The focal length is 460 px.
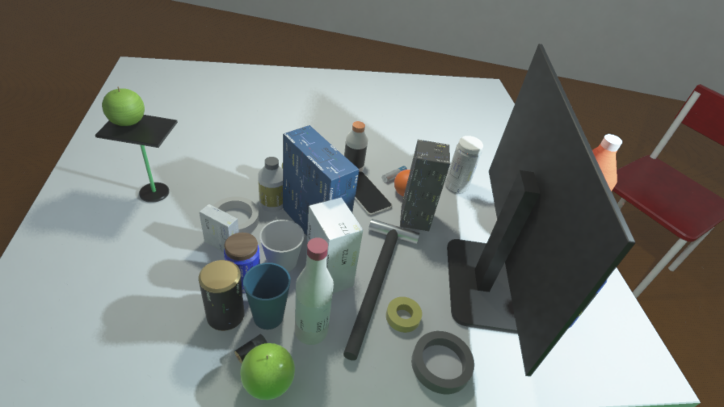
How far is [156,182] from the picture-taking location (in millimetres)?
1048

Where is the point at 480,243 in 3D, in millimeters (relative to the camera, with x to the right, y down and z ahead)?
(263, 89, 1025)

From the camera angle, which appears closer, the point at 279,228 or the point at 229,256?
the point at 229,256

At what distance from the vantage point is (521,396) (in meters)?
0.79

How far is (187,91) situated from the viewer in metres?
1.35

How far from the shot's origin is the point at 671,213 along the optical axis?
1.97m

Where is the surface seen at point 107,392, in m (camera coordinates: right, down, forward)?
(-0.395, 0.292, 0.714)

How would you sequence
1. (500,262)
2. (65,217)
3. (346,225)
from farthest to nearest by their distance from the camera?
(65,217), (500,262), (346,225)

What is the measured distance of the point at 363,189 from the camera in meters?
1.11

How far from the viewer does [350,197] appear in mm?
889

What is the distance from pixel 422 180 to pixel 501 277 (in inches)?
10.30

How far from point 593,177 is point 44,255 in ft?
3.14

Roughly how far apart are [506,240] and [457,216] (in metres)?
0.28

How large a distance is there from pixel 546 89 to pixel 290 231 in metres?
0.54

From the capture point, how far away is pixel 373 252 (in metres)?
0.98

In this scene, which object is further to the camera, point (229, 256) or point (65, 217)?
point (65, 217)

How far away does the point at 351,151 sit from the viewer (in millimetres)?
1120

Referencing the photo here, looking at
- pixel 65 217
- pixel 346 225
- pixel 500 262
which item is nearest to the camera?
pixel 346 225

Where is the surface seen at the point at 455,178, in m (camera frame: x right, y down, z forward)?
(0.228, -0.062, 1.124)

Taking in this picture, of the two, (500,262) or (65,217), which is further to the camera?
(65,217)

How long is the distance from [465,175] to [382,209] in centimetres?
22.0

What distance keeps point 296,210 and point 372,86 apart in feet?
2.20

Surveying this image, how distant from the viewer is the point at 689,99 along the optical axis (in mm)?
2052
